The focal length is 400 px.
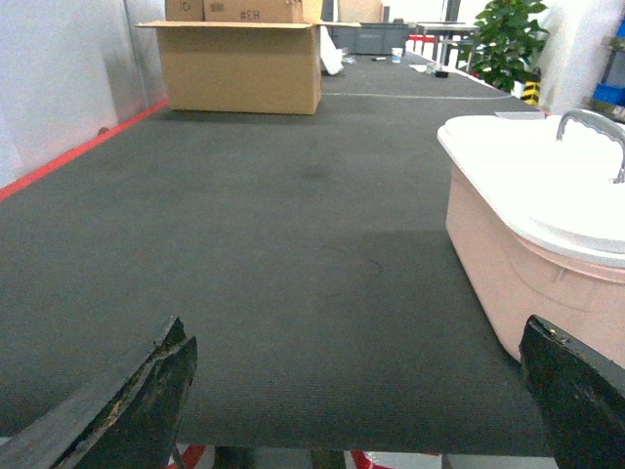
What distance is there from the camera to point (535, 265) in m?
0.299

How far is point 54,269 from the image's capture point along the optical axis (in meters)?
0.496

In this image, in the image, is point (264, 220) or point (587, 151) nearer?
point (587, 151)

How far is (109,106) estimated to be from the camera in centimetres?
108.9

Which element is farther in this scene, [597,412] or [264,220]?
[264,220]

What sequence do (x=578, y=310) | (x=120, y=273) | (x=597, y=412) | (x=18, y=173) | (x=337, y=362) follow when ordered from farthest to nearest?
(x=18, y=173) > (x=120, y=273) > (x=337, y=362) > (x=578, y=310) > (x=597, y=412)

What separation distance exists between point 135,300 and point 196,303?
71mm

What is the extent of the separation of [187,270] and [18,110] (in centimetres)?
59.5

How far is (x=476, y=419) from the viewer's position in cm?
33.2

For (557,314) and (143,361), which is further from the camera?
(557,314)

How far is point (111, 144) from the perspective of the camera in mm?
951

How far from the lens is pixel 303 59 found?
44.41 inches

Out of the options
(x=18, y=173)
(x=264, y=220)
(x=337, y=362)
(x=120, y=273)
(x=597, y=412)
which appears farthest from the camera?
(x=18, y=173)

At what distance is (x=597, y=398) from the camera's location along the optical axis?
75 mm

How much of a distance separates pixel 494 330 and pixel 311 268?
223 millimetres

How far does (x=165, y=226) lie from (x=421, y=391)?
439 millimetres

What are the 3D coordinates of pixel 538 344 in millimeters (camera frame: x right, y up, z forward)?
(52, -24, 94)

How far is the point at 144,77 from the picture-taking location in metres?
1.281

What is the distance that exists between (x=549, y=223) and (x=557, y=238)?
1.2cm

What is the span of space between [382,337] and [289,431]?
0.422ft

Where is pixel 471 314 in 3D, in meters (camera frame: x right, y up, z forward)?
(0.164, -0.077, 0.428)

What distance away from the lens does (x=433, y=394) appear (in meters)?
0.346

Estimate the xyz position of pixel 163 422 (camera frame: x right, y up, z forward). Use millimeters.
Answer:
(-34, -39, 85)
